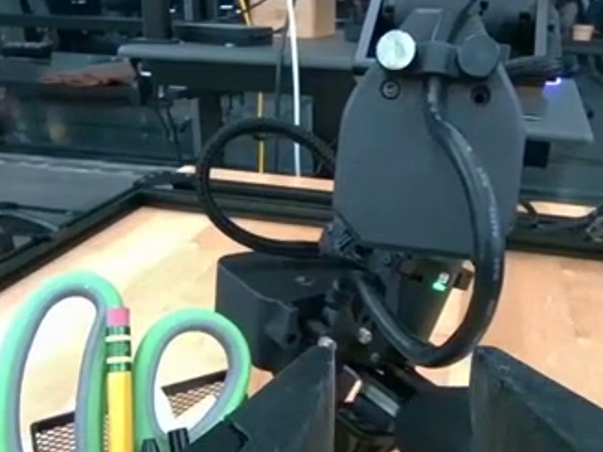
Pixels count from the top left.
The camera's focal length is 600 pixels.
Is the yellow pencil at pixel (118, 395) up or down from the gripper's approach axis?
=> down
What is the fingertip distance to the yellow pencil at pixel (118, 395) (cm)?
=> 10.7
